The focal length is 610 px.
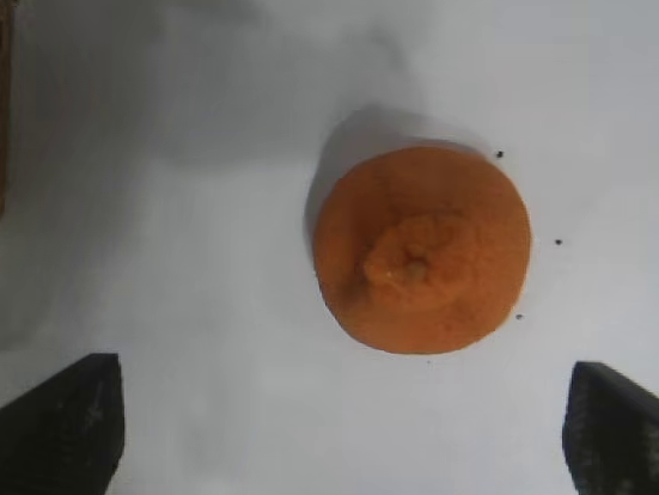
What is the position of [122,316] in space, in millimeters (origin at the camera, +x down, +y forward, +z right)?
(36, 324, -107)

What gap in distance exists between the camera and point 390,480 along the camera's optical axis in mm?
308

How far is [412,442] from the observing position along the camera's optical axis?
1.002 feet

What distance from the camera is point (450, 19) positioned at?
0.972ft

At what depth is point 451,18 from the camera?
0.972ft

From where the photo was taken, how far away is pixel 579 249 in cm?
29.1

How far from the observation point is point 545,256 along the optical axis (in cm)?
29.3

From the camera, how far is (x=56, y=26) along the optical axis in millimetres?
321

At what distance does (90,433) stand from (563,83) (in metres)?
0.262

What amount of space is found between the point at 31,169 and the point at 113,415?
0.250 m

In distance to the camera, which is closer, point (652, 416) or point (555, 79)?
point (652, 416)

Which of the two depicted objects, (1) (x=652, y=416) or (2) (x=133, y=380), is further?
(2) (x=133, y=380)

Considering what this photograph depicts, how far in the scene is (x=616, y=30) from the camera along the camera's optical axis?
28.6 cm

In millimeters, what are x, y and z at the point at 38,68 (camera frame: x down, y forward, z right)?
(-93, 324, -150)

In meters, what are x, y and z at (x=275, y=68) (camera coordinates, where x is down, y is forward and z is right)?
(-0.090, 0.309, -0.027)

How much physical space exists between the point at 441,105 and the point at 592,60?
2.86 inches

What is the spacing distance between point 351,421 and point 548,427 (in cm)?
9.6

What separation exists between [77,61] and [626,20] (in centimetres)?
27.1

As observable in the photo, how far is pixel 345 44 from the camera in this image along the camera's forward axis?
30.4 centimetres

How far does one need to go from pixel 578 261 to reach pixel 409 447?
0.403 feet
